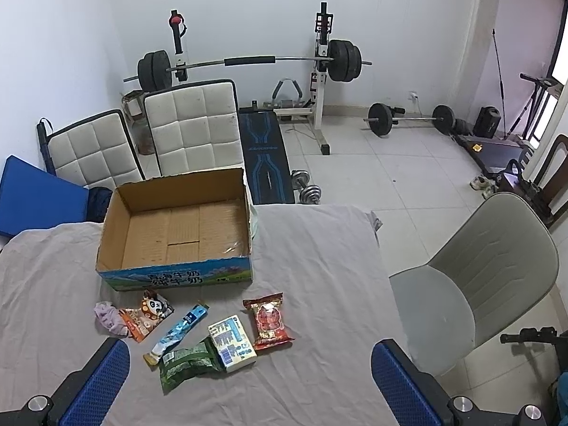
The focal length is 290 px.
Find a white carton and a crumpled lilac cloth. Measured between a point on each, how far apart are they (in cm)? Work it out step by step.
White carton: pixel (231, 342), depth: about 53.3 cm
Crumpled lilac cloth: pixel (108, 316), depth: about 57.7 cm
Difference across the image: about 27.9 cm
Depth difference = 57.7 - 53.3 = 4.4 cm
Total distance = sqrt(difference across the image^2 + depth difference^2) = sqrt(27.9^2 + 4.4^2) = 28.2 cm
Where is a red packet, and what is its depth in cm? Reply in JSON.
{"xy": [268, 322], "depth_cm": 56.9}
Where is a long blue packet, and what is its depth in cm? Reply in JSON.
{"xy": [181, 329], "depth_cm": 58.8}
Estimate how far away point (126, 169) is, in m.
1.188
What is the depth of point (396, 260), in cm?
148.2
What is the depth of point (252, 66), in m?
1.885
